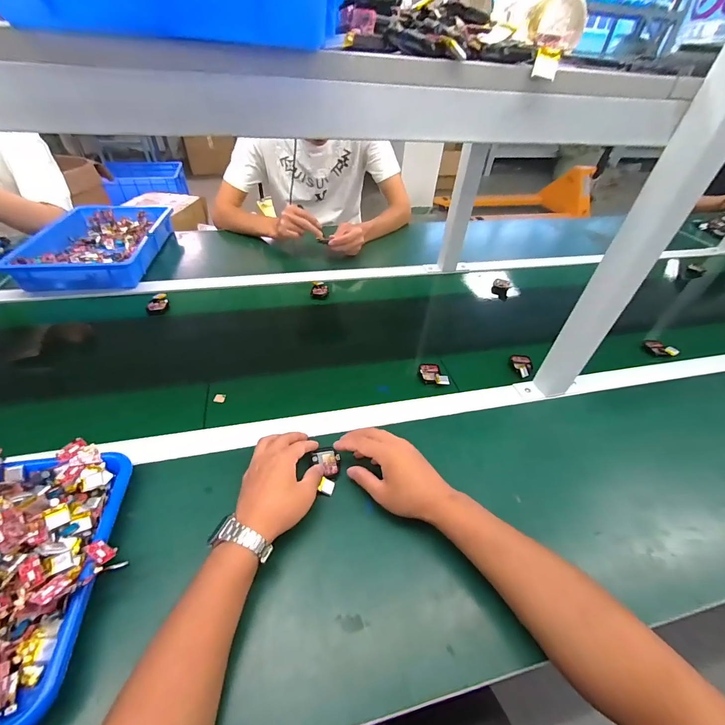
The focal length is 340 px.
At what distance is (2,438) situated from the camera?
500 mm

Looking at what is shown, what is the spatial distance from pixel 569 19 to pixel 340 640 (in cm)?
76.3

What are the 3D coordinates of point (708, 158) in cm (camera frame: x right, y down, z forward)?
(33.9, -20.0, 33.7)

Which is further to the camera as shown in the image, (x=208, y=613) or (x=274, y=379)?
(x=274, y=379)

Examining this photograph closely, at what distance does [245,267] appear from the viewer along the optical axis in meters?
0.883

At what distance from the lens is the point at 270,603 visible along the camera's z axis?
0.344m

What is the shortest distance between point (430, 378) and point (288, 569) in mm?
358

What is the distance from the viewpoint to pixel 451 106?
0.311 m

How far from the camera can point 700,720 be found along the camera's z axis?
0.835 feet

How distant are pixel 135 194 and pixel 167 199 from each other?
0.676 ft

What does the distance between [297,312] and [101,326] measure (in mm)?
615

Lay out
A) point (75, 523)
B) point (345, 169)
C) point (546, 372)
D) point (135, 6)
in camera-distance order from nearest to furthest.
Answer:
1. point (135, 6)
2. point (75, 523)
3. point (546, 372)
4. point (345, 169)

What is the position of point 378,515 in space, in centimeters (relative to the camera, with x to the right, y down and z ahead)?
(1.9, 18.5, 41.6)

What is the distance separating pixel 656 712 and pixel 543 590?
0.097 m

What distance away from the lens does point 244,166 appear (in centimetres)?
94.3

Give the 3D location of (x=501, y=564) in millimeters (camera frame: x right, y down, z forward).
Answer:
(138, 199, 340)

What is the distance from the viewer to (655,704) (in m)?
0.263

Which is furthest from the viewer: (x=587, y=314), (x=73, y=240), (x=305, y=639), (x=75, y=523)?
(x=73, y=240)

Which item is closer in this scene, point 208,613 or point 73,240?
point 208,613

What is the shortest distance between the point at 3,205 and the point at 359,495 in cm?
97.0

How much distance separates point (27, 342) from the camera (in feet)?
2.968

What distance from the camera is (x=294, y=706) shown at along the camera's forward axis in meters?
0.297

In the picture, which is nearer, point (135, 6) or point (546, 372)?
point (135, 6)
